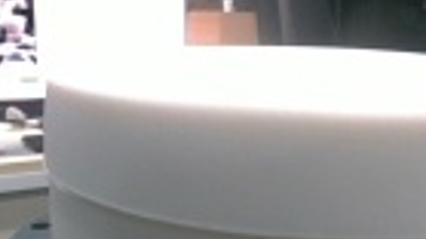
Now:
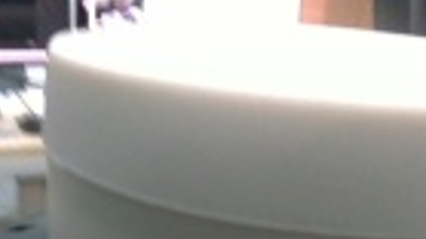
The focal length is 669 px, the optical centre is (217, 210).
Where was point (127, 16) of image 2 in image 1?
[21, 45]
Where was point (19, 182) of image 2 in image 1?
out of view
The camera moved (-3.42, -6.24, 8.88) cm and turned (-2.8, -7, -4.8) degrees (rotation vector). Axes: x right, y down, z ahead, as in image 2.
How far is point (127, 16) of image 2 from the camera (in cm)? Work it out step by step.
In image 1: (21, 45)
Lens distortion: small
Without the rotation = (21, 45) rotated by (2.8, 7, 4.8) degrees = (120, 2)
Shift in y = 2 − 16 = -14 px
Pixels from centre = 2 − 210 = -208 px
Depth = (focal length × move down − pixels from centre × move ahead) / shift = (669 × (-6.24) − (-208) × 8.88) / (-14) = (-4174.56 − (-1847.04)) / (-14) = -2327.52 / (-14) = 166.3 cm
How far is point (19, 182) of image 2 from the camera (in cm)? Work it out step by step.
In image 1: out of view, so can't triangulate
Estimated depth ≈ 138.5 cm
